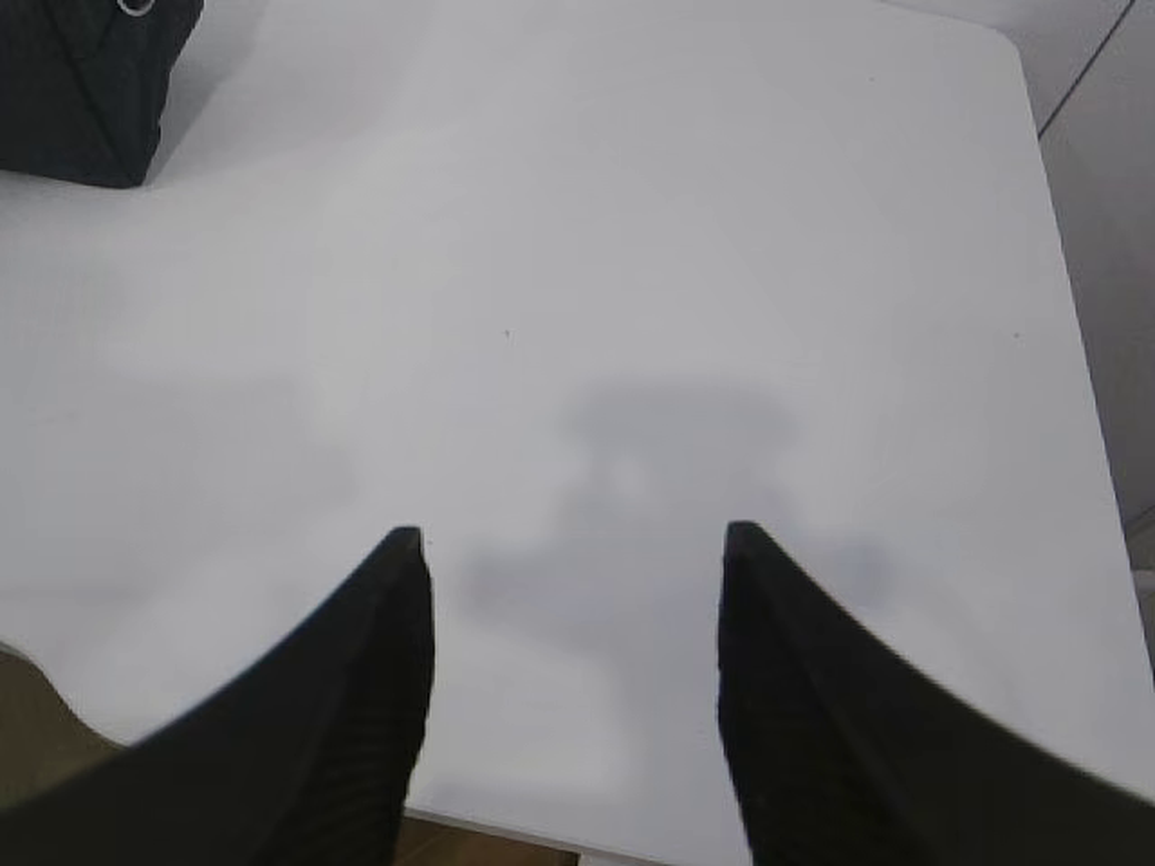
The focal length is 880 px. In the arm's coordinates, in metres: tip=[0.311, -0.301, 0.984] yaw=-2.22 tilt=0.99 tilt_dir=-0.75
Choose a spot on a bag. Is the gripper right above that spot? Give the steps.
Bag: at (85, 64)
Going straight down, the gripper lands at: (461, 811)
Offset right in the image ≈ -0.181 m
Offset up in the image ≈ 0.290 m
Image right, in the arm's axes = (cos(yaw), sin(yaw)) = (cos(-2.22), sin(-2.22)) = (-0.605, -0.797)
Image up, in the arm's axes = (-sin(yaw), cos(yaw)) = (0.797, -0.605)
Move = offset right × image right + offset up × image up = -0.181 × (-0.605, -0.797) + 0.290 × (0.797, -0.605) = (0.341, -0.031) m
Target = tip + move = (0.311, -0.301) + (0.341, -0.031) = (0.652, -0.332) m
Length of the move = √(0.341² + (-0.031)²) = 0.342 m
Lined up (within 0.02 m)? 0.342 ≥ 0.02, so no
